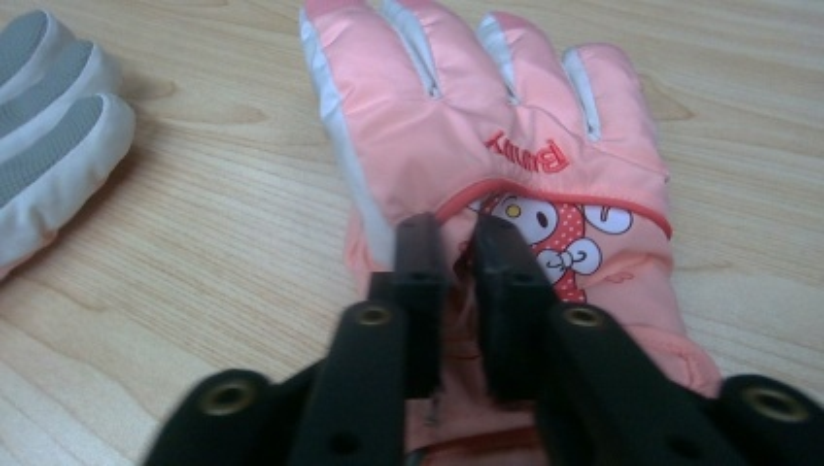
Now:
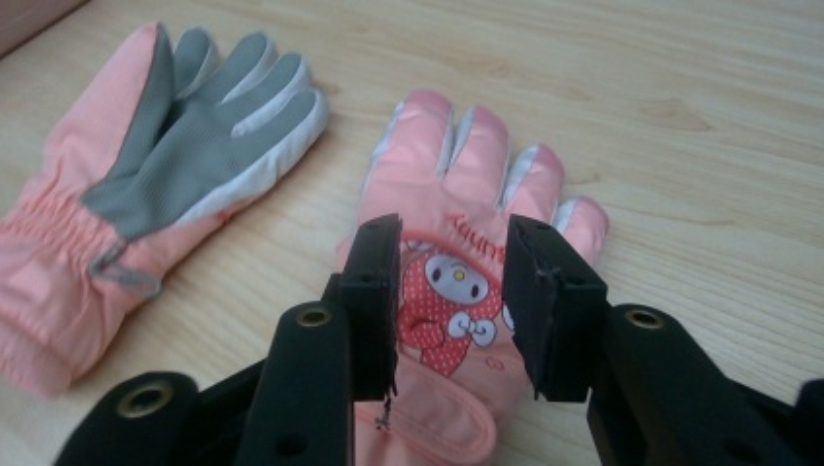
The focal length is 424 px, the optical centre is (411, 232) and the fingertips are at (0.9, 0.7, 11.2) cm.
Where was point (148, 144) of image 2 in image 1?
out of view
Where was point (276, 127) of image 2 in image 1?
[38, 156]
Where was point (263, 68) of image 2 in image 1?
[40, 64]
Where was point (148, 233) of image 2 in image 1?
out of view
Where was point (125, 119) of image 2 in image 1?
out of view
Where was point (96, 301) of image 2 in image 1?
out of view
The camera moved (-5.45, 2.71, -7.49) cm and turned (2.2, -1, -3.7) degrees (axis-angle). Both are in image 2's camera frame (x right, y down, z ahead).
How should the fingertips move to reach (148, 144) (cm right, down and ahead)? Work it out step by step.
In image 1: out of view, so can't triangulate
Estimated depth ≈ 20.2 cm
Right of the camera = (x − centre x) × depth ÷ focal length = (148 − 411) × 20.2 ÷ 424 = -12.5 cm
Down from the camera = (y − centre y) × depth ÷ focal length = (144 − 232) × 20.2 ÷ 424 = -4.2 cm
From the fingertips = (right, down, depth) − fingertips = (-12.5, -4.2, 20.2) − (0.9, 0.7, 11.2) = (-13.4, -4.9, 9.0) cm
Between the fingers? no
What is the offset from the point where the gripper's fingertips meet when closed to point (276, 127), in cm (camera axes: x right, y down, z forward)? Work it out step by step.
In image 1: (38, 156)
Lens distortion: small
With the camera's turn undone = (38, 156) rotated by (-2.2, 1, 3.7) degrees = (58, 151)
Shift in x = 58 − 276 = -218 px
Pixels from centre = 58 − 411 = -353 px
Depth = (focal length × move right − pixels from centre × move ahead) ÷ shift = (424 × (-5.45) − (-353) × (-7.49)) ÷ (-218) = (-2310.8 − 2643.97) ÷ (-218) = -4954.77 ÷ (-218) = 22.7 cm
Right of the camera = (x − centre x) × depth ÷ focal length = (276 − 411) × 22.7 ÷ 424 = -7.2 cm
Down from the camera = (y − centre y) × depth ÷ focal length = (127 − 232) × 22.7 ÷ 424 = -5.6 cm
From the fingertips = (right, down, depth) − fingertips = (-7.2, -5.6, 22.7) − (0.9, 0.7, 11.2) = (-8.1, -6.3, 11.5) cm
Between the fingers? no
